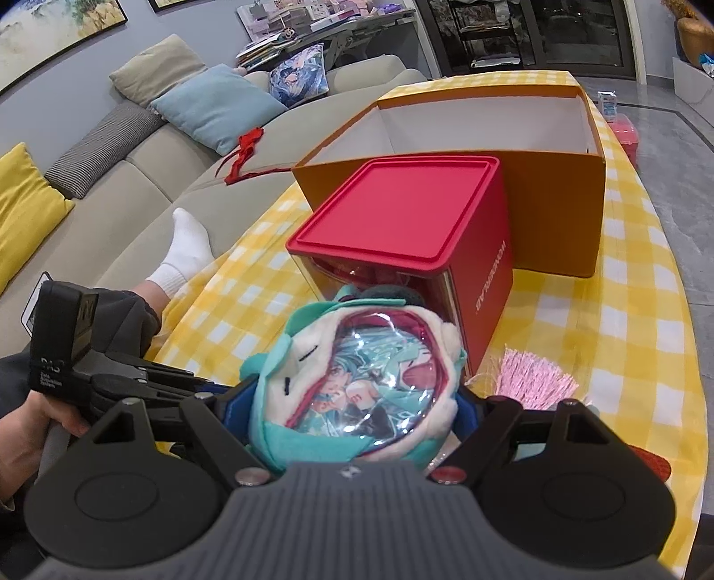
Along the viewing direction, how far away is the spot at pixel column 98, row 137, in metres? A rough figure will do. ~0.88 m.
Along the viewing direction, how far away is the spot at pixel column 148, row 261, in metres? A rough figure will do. ~0.68 m.
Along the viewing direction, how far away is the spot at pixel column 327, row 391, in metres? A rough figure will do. ~0.11 m.
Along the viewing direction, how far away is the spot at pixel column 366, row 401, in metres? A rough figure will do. ~0.11 m.
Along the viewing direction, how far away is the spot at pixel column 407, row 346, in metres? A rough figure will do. ~0.12 m.
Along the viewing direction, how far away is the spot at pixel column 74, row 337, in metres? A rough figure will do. ~0.16 m.
